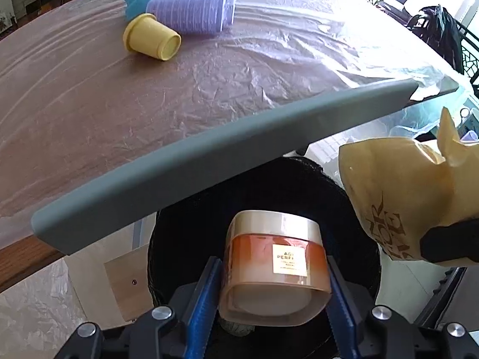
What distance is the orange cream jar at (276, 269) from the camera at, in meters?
0.095 meters

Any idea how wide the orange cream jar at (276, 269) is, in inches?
1.7 inches

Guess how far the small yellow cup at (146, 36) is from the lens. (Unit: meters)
0.153 meters

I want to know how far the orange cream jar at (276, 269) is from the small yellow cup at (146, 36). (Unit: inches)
7.5 inches

